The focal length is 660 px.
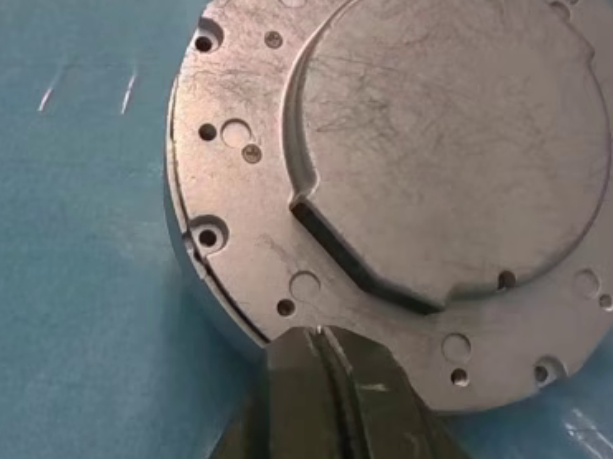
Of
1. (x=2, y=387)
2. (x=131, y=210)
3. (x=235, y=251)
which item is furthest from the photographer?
(x=131, y=210)

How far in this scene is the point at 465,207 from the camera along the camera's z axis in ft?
0.367

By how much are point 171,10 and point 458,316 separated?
0.151m

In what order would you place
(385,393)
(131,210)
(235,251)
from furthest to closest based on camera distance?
1. (131,210)
2. (235,251)
3. (385,393)

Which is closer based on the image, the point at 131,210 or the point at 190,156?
the point at 190,156

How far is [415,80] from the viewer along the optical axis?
0.118 meters

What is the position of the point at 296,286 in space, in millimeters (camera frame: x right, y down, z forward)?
(-2, 10, 107)

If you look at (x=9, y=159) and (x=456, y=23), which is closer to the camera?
(x=456, y=23)

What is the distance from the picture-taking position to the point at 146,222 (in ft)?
0.511

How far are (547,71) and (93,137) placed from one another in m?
0.113

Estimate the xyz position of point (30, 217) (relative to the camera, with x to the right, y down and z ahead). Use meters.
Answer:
(-0.068, -0.003, 0.156)

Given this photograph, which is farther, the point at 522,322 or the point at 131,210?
the point at 131,210

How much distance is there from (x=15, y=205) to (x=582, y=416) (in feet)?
0.447

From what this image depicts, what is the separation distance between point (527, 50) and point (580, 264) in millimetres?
40

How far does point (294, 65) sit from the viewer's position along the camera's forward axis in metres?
0.119

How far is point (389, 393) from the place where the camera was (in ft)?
0.249

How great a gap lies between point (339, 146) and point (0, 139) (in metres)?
0.110

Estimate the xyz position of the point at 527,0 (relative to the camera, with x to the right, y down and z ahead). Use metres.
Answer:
(0.041, -0.042, 0.129)

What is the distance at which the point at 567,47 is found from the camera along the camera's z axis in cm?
12.8

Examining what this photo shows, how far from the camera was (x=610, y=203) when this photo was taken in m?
0.125

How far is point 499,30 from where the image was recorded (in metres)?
0.125

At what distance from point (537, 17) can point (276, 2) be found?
0.048 m

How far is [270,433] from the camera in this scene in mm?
66
